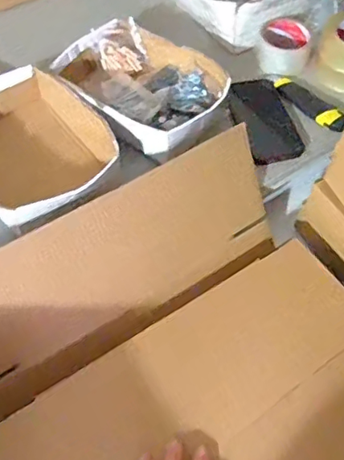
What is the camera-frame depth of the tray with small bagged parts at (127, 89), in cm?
84.3
